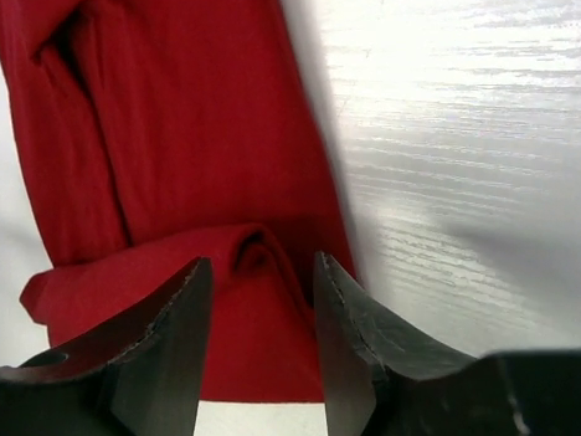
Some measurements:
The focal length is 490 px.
[INFO] less depth (pixel (195, 61) vs pixel (459, 301)): Pixel (459, 301).
[INFO] pixel (474, 276) camera range: 0.156 metres.
[INFO] estimated depth of pixel (554, 32): 0.124 metres.
[INFO] far object pixel (31, 44) vs pixel (389, 62): Pixel (31, 44).
[INFO] pixel (520, 32)–pixel (459, 301) distance: 0.083 metres.
[INFO] measured depth of pixel (520, 32): 0.129 metres.
